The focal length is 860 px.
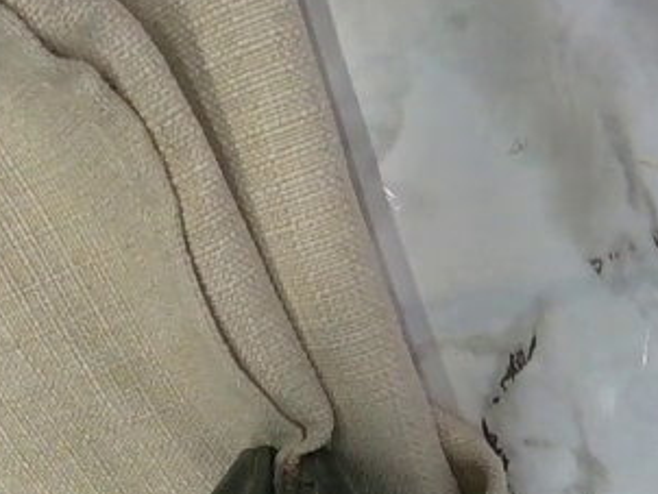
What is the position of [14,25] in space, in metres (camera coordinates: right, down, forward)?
(-0.044, -0.031, 0.124)

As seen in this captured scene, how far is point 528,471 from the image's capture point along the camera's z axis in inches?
5.62

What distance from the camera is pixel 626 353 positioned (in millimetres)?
133

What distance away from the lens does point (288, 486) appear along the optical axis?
135 mm

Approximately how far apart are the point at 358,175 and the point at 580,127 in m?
0.034

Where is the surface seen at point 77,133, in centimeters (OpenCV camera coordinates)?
(-3.7, -1.6, 12.9)

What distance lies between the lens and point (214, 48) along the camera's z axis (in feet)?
0.412

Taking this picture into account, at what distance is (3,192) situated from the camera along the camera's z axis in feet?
0.446

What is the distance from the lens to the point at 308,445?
0.440ft

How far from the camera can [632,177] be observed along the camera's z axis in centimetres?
12.6

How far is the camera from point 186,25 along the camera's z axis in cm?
12.6

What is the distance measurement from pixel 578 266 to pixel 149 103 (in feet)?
0.224

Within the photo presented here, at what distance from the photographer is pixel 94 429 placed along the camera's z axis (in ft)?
0.475

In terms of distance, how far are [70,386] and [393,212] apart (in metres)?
0.061

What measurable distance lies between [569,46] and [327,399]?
0.207 feet

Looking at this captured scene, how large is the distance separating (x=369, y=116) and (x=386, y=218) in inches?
0.63

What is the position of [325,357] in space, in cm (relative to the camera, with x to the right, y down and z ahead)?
(-0.1, 1.7, 13.2)
